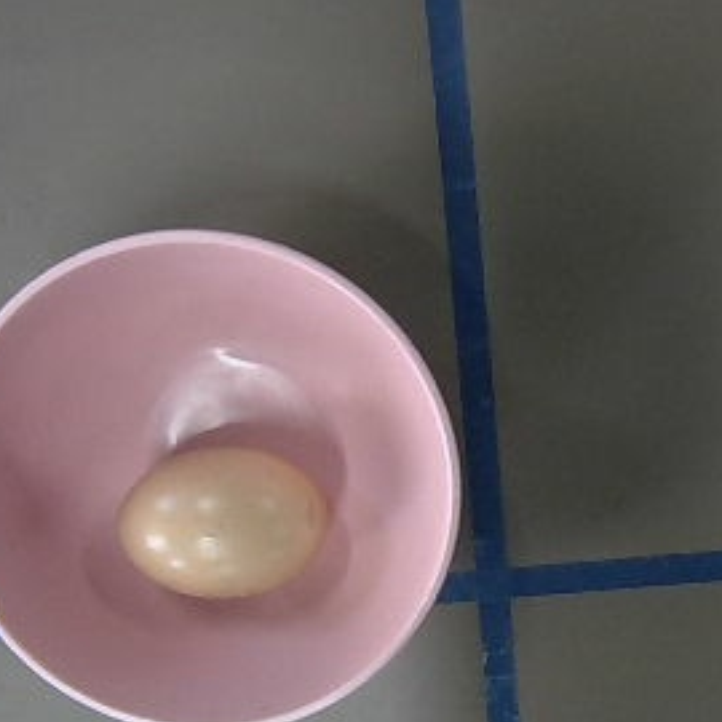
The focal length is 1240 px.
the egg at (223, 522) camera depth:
343 millimeters.
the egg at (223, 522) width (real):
59 millimeters.
